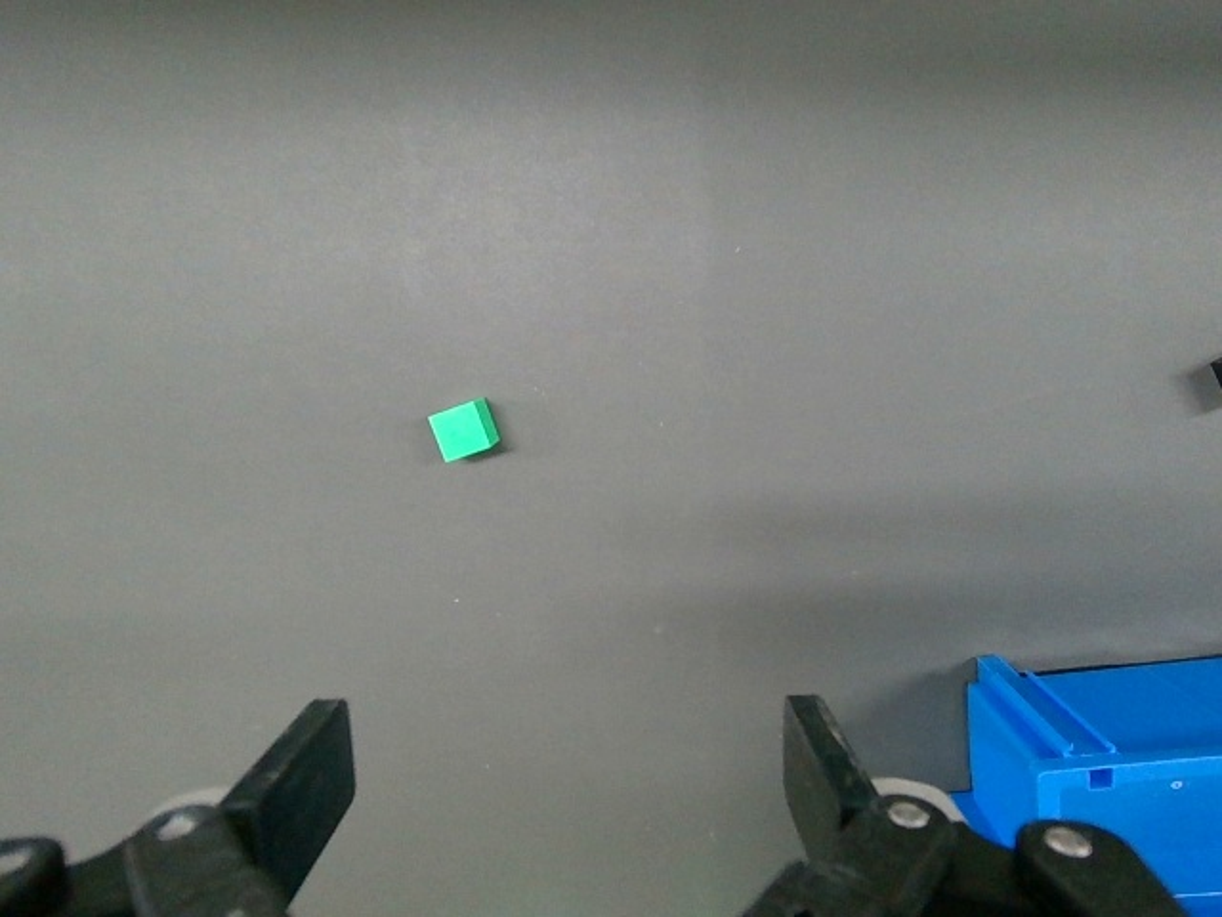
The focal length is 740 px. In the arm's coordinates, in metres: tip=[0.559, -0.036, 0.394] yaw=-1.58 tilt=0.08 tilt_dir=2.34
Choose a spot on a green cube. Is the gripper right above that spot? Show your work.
Green cube: pixel (464, 430)
Spot straight below the gripper: (633, 473)
Error right in the picture ≈ -0.118 m
Error up in the picture ≈ 0.038 m
Picture right, in the arm's axes = (cos(yaw), sin(yaw)) = (cos(-1.58), sin(-1.58)) = (-0.009, -1.000)
Picture up, in the arm's axes = (-sin(yaw), cos(yaw)) = (1.000, -0.009)
Move = error right × picture right + error up × picture up = -0.118 × (-0.009, -1.000) + 0.038 × (1.000, -0.009) = (0.039, 0.118) m
Target = tip + move = (0.559, -0.036) + (0.039, 0.118) = (0.598, 0.082) m
Distance to move = √(0.039² + 0.118²) = 0.124 m
Lined up (within 0.02 m)? 0.124 ≥ 0.02, so no
